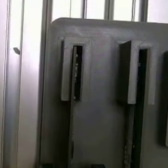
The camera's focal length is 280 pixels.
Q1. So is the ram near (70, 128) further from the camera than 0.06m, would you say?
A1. Yes

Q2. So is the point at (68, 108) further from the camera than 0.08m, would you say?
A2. Yes

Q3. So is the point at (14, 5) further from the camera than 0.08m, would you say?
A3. Yes

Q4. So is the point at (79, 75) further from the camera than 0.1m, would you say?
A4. Yes

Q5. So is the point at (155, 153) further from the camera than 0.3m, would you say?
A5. No

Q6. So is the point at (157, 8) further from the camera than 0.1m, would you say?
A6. Yes

